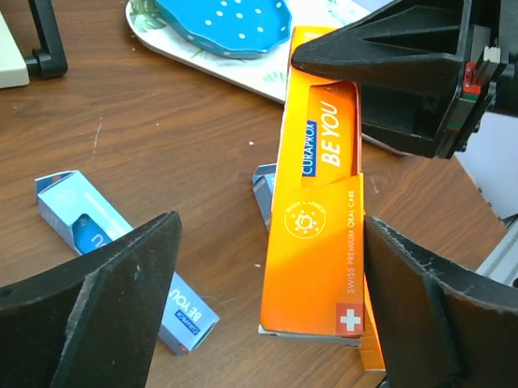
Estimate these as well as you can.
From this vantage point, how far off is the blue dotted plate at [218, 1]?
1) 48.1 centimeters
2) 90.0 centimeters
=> 1) 48.1 centimeters
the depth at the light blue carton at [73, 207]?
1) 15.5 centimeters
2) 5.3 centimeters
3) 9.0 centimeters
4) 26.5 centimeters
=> 4) 26.5 centimeters
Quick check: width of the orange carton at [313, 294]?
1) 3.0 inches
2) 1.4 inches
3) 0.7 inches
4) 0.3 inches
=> 2) 1.4 inches
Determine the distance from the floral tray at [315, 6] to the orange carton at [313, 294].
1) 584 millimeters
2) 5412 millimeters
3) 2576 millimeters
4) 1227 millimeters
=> 1) 584 millimeters
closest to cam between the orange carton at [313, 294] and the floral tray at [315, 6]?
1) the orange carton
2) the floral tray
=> 1) the orange carton
